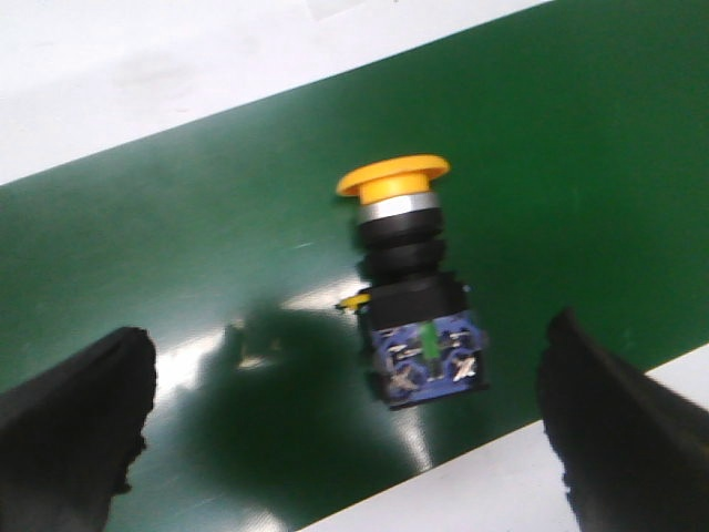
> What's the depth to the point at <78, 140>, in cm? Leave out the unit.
25.7
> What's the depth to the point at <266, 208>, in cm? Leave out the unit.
20.3
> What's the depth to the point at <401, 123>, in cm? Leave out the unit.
21.3
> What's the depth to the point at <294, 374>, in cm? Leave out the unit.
19.4
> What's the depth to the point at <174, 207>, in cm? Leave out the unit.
20.0
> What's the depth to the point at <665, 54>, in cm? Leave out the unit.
22.2
